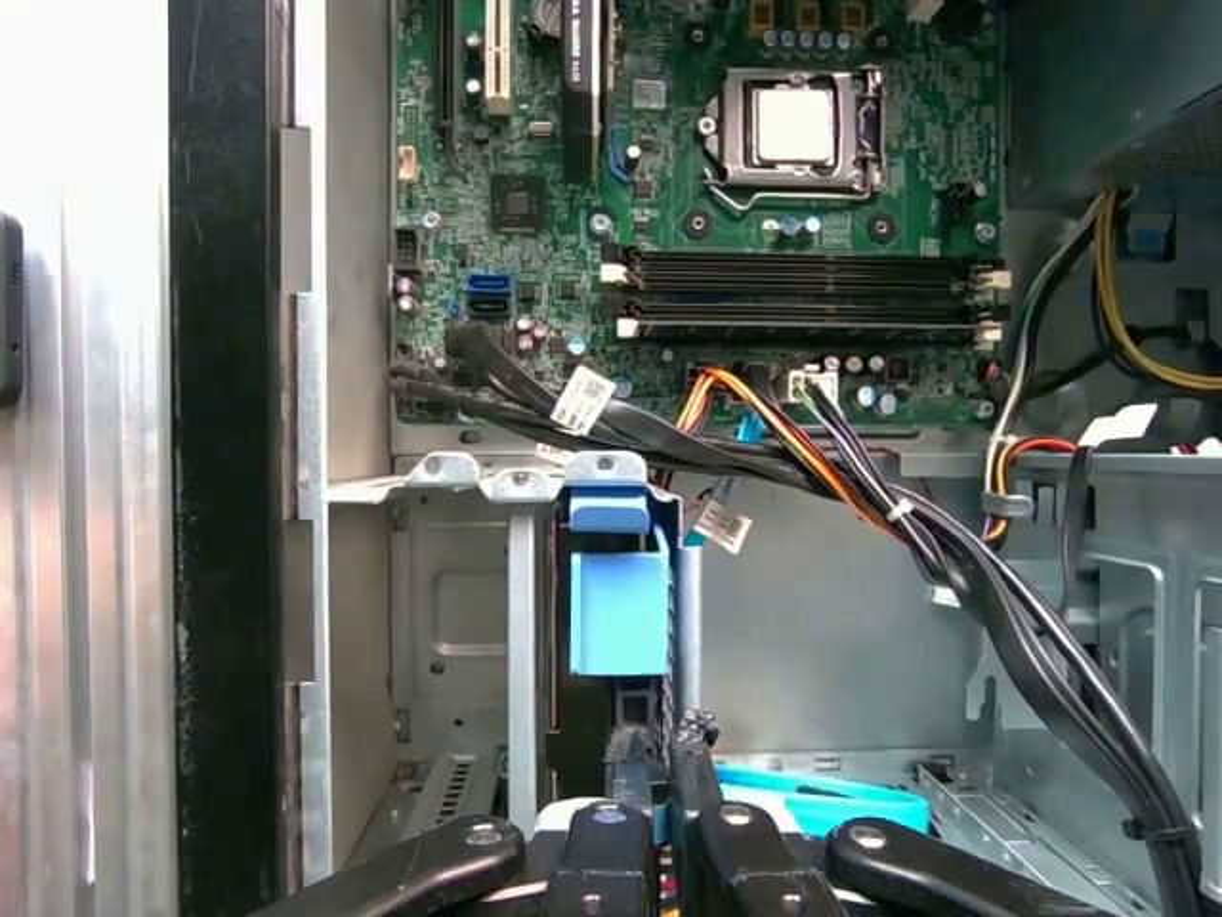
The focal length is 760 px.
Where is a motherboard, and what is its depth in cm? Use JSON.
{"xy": [663, 190], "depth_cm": 29.9}
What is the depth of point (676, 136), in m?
0.299
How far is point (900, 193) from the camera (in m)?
0.304
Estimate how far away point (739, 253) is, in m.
0.300
